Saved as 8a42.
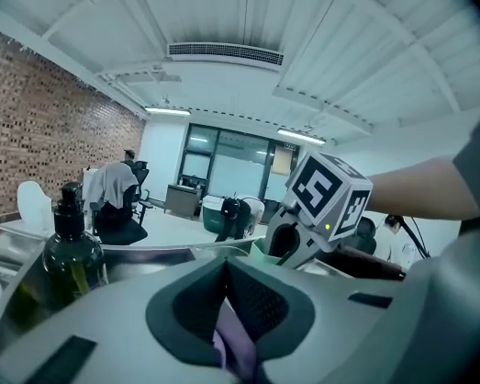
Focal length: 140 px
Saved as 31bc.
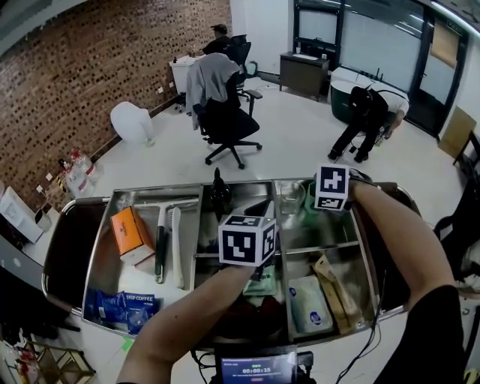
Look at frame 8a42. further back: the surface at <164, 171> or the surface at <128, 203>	surface at <164, 171>
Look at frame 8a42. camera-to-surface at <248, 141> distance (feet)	16.2
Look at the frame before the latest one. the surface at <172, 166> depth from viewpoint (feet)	15.8
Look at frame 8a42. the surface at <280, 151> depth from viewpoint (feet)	16.4
